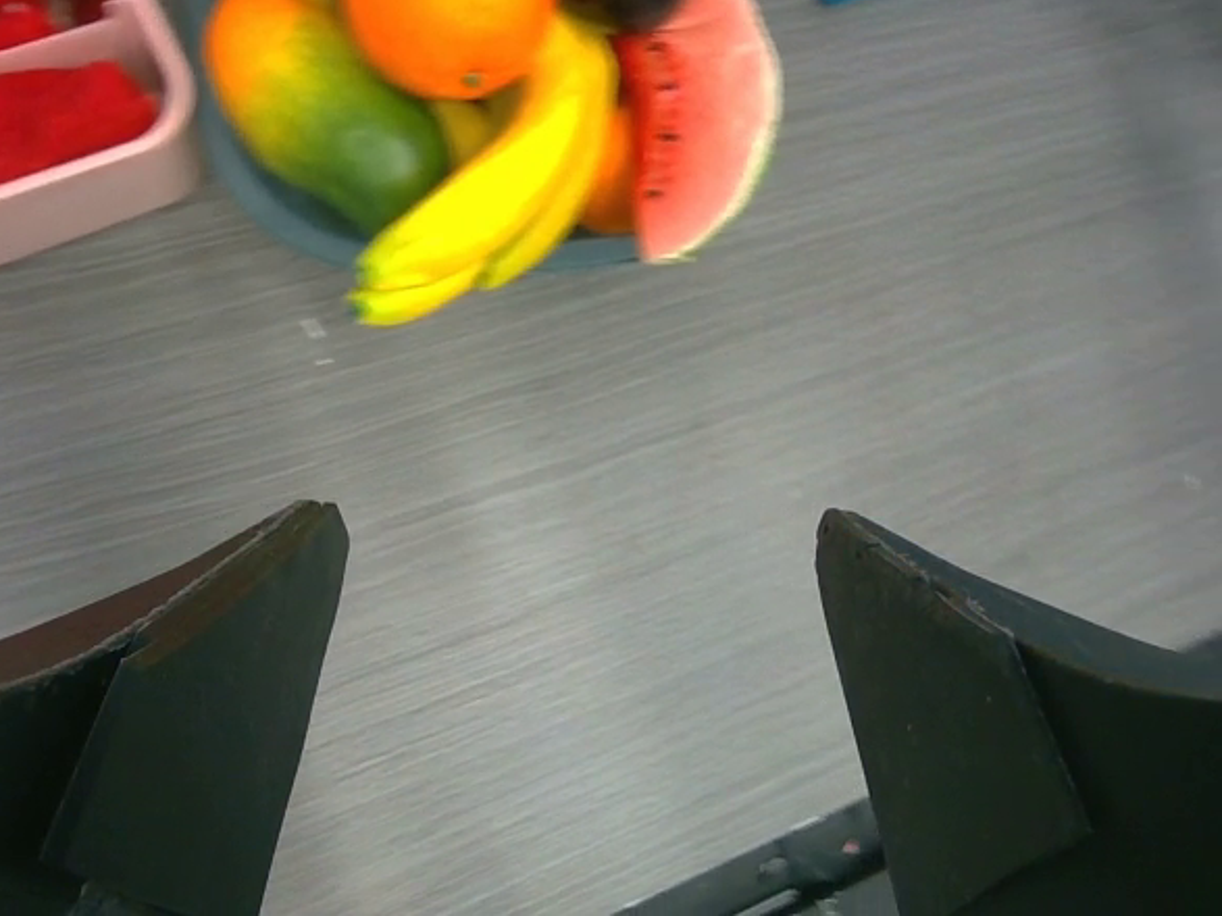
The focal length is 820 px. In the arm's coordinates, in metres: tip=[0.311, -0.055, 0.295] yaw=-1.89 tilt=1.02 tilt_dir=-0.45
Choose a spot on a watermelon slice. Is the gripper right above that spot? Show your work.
Watermelon slice: pixel (702, 78)
Spot straight below the gripper: (466, 527)
Offset right in the image: about 0.089 m
Offset up in the image: about 0.190 m
Image right, in the arm's axes = (cos(yaw), sin(yaw)) = (cos(-1.89), sin(-1.89)) = (-0.314, -0.949)
Image up, in the arm's axes = (-sin(yaw), cos(yaw)) = (0.949, -0.314)
Move = offset right * image right + offset up * image up = 0.089 * (-0.314, -0.949) + 0.190 * (0.949, -0.314) = (0.152, -0.144) m
Goal = tip + move = (0.311, -0.055) + (0.152, -0.144) = (0.463, -0.199) m
Length of the move = sqrt(0.152^2 + (-0.144)^2) = 0.209 m
Lined up (within 0.02 m)? 0.209 >= 0.02, so no
